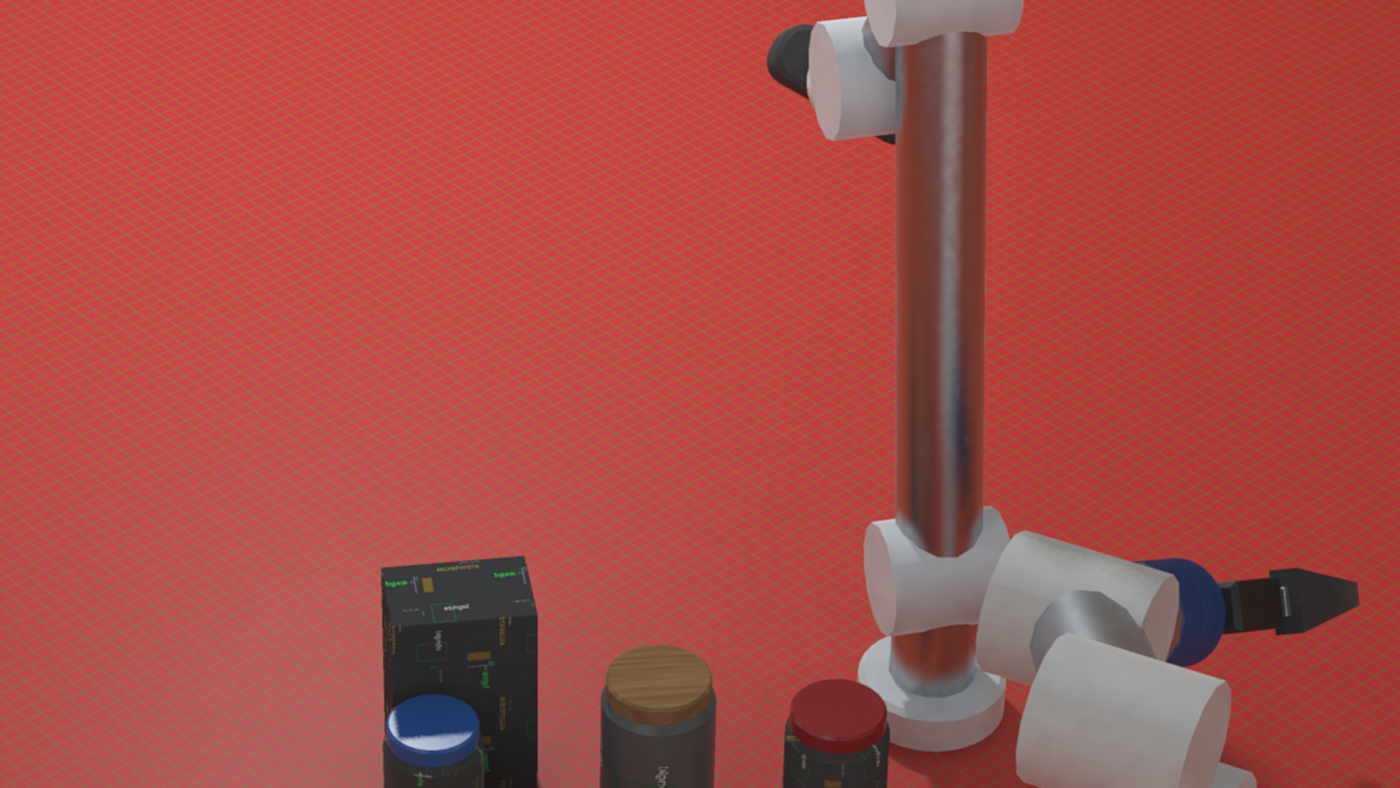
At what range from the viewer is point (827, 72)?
9.731ft

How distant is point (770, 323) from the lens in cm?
356.9

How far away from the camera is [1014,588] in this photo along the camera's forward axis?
2827mm

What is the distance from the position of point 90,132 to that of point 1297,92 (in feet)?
3.468

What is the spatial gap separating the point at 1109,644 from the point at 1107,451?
712 mm

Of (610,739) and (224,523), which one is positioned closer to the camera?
(610,739)

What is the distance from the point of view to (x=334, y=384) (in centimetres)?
348.5

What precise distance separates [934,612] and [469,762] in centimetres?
34.7

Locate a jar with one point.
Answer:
(433, 745)

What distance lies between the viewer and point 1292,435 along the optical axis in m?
3.458

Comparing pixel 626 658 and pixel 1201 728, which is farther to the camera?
pixel 626 658

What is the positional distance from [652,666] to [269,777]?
29.8cm

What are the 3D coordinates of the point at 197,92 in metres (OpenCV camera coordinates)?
(-0.439, -0.263, 3.840)

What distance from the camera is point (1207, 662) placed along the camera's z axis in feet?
10.573

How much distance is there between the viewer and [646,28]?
155.38 inches

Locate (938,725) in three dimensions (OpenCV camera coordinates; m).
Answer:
(0.169, 0.235, 3.113)

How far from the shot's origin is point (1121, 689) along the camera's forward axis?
8.730 feet

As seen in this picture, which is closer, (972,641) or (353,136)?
(972,641)
